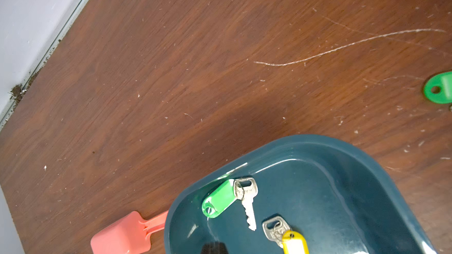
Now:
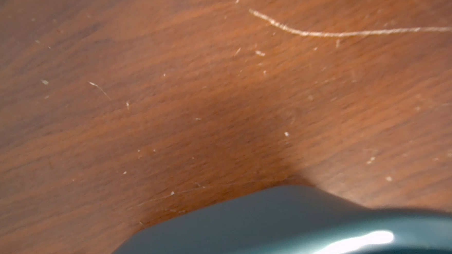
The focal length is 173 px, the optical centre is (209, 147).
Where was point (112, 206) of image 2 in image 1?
[198, 171]
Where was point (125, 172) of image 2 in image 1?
[203, 153]
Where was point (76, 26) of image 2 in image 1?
[177, 90]
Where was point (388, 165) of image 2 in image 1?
[354, 124]
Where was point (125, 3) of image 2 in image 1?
[196, 75]
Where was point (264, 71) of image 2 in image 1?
[266, 88]
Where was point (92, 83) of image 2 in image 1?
[185, 114]
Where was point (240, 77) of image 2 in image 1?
[254, 94]
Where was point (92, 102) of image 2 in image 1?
[186, 122]
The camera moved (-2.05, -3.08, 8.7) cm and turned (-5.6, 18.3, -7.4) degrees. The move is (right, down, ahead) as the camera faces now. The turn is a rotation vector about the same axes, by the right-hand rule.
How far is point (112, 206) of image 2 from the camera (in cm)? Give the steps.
In image 1: (198, 171)
Lens distortion: small
Corrected for the turn = (198, 171) rotated by (5.6, -18.3, 7.4) degrees = (138, 150)
Disparity in y = 150 − 206 = -56 px
Pixels from centre = 150 − 147 = 3 px
Depth = (focal length × move down − pixels from centre × move ahead) ÷ disparity = (173 × (-3.08) − 3 × 8.7) ÷ (-56) = (-532.84 − 26.1) ÷ (-56) = -558.94 ÷ (-56) = 10.0 cm
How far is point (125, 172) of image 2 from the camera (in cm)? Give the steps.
In image 1: (203, 153)
Lens distortion: small
Corrected for the turn = (203, 153) rotated by (5.6, -18.3, 7.4) degrees = (145, 131)
Disparity in y = 131 − 172 = -41 px
Pixels from centre = 131 − 147 = -16 px
Depth = (focal length × move down − pixels from centre × move ahead) ÷ disparity = (173 × (-3.08) − (-16) × 8.7) ÷ (-41) = (-532.84 − (-139.2)) ÷ (-41) = -393.64 ÷ (-41) = 9.6 cm
